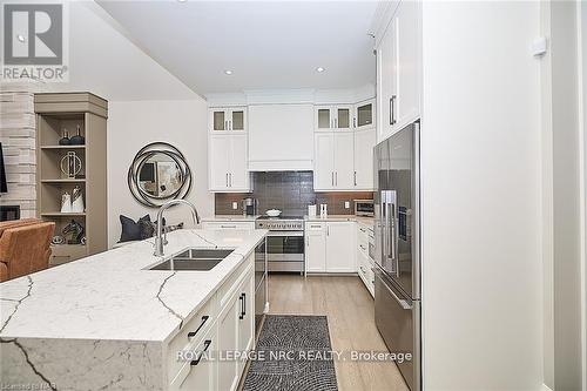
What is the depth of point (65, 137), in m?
5.16
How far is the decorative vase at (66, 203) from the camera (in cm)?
512.9
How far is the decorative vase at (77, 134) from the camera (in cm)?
514.1
